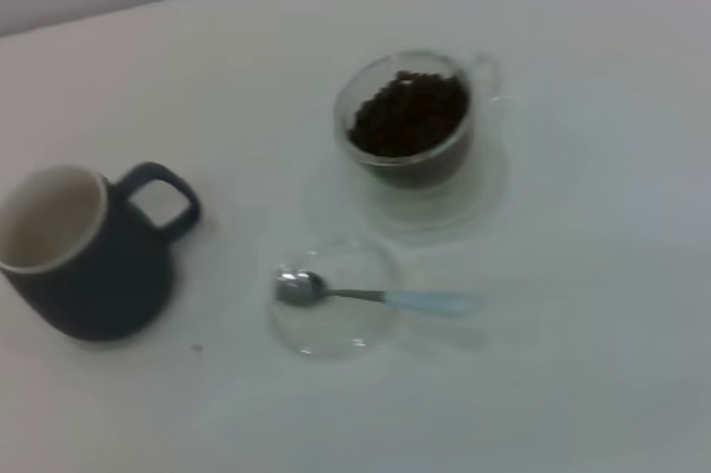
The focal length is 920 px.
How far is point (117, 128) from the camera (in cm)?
69.5
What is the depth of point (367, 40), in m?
0.680
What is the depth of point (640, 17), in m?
0.630
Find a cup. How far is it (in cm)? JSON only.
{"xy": [82, 258], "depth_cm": 53.0}
